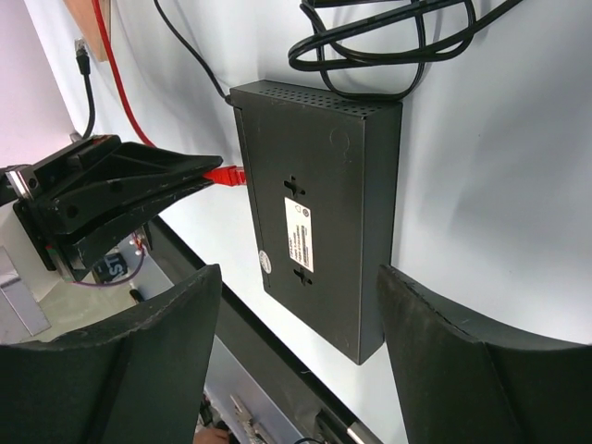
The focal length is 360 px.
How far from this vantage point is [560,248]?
141 mm

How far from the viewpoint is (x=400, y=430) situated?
11.17 inches

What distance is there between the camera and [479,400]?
66 millimetres

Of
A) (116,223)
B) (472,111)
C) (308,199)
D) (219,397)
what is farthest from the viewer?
(219,397)

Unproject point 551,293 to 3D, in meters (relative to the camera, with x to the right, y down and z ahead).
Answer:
(0.108, 0.032, 0.151)

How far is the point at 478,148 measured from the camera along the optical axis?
0.489 feet

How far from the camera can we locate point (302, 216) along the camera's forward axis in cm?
22.0

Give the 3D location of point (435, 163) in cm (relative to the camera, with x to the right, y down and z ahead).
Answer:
(6.3, -2.6, 16.7)

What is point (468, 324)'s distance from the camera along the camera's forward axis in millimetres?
82

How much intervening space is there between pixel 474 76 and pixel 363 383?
0.812 ft

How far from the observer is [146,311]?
92 millimetres

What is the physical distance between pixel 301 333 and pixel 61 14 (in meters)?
0.542

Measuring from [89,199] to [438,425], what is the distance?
9.00 inches

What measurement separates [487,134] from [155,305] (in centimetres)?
13.8

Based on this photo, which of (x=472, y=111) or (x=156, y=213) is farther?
(x=156, y=213)

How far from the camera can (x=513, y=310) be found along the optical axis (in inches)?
6.59

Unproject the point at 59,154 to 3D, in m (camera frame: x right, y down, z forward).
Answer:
(-0.166, -0.045, 0.244)

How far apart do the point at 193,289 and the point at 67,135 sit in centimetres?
88.9

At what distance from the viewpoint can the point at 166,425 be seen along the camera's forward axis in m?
0.090

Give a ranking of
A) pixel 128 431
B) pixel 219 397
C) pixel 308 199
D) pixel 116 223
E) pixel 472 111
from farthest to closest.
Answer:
pixel 219 397 → pixel 116 223 → pixel 308 199 → pixel 472 111 → pixel 128 431

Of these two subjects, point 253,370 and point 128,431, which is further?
point 253,370

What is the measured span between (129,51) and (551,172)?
0.399m
